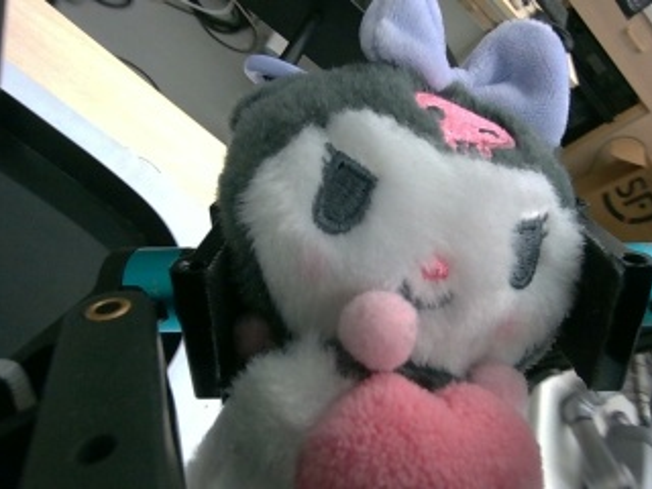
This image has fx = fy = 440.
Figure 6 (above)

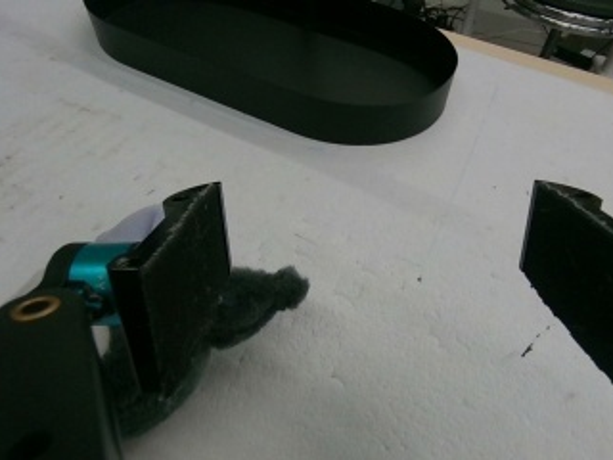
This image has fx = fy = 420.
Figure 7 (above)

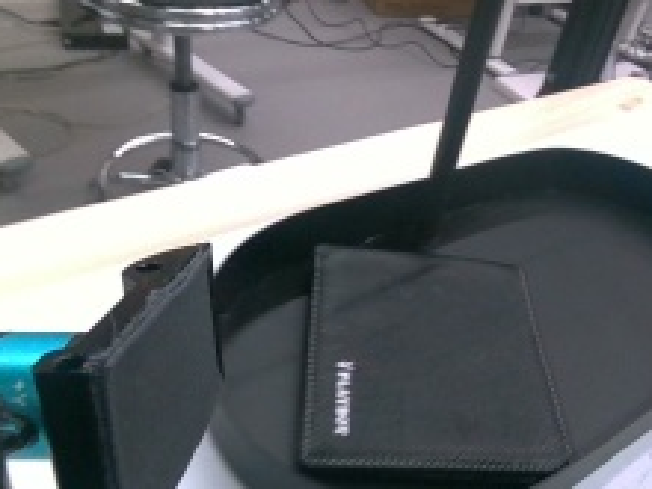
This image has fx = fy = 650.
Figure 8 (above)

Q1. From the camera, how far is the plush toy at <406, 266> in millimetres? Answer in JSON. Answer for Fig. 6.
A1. {"answer_mm": 70}

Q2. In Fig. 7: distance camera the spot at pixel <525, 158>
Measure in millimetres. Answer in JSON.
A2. {"answer_mm": 262}

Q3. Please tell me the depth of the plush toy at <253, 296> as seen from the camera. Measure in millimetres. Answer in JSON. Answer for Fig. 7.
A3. {"answer_mm": 146}

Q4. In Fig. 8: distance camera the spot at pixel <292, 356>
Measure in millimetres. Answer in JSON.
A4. {"answer_mm": 261}

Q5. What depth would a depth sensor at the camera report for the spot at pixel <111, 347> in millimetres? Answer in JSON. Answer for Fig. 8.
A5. {"answer_mm": 74}

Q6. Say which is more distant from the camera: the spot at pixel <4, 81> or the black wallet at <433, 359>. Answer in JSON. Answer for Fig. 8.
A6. {"answer": "spot at pixel <4, 81>"}

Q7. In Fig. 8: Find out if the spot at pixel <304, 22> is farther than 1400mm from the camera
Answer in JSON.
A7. {"answer": true}

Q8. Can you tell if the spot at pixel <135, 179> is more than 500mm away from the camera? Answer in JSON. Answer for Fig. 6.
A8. {"answer": false}

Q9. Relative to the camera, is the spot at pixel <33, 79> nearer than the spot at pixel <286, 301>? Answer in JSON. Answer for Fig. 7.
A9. {"answer": false}

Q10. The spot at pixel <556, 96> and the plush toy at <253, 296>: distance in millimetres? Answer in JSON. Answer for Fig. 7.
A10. {"answer_mm": 303}

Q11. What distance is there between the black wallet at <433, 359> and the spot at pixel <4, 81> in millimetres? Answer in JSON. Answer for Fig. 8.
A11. {"answer_mm": 1759}

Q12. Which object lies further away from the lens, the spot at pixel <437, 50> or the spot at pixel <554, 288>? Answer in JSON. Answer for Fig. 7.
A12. {"answer": "spot at pixel <437, 50>"}

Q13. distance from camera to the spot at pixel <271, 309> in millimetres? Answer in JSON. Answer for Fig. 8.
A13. {"answer_mm": 280}

